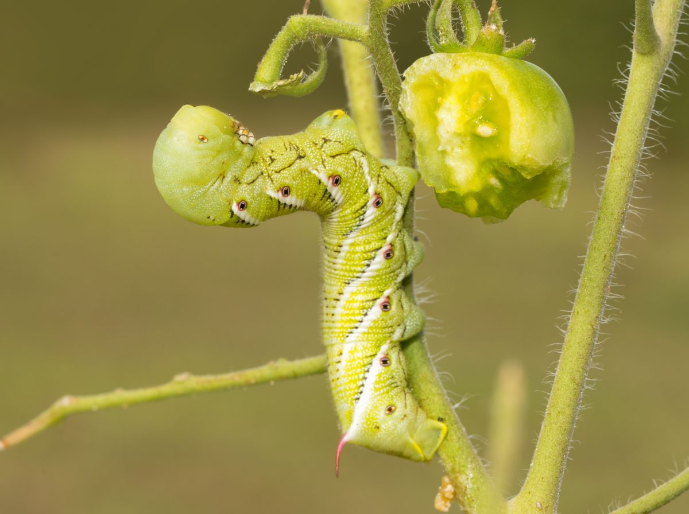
Depth estimate for the green tomato at (489,133), please. (Unit: millimetres)
=> 197
the camera and the curled tendril at (295,38) more than 400 millimeters apart?
=> nope
Check: the surface at (376,241) nearer than 420 millimeters to camera?
=> yep
